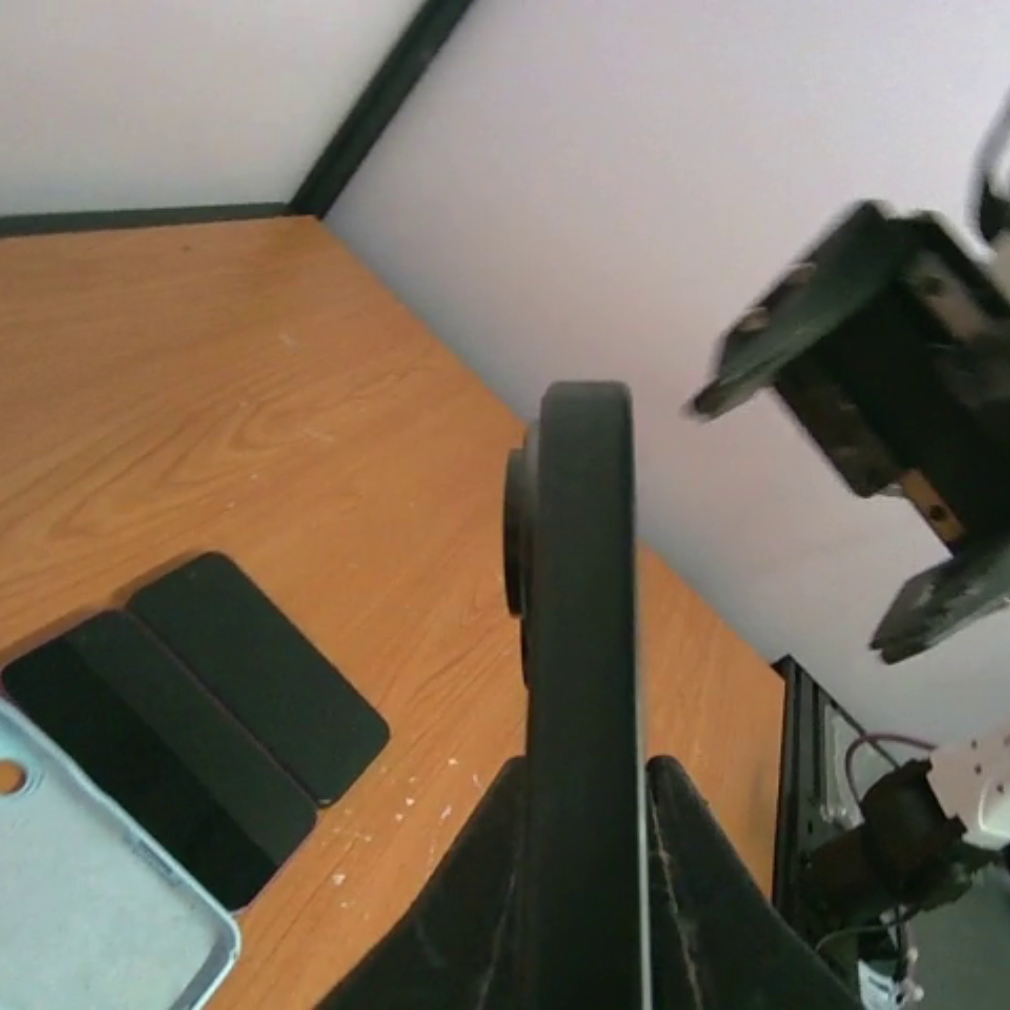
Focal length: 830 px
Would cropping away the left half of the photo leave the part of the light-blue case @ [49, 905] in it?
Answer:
No.
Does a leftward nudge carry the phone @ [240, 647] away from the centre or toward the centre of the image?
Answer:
Away from the centre.
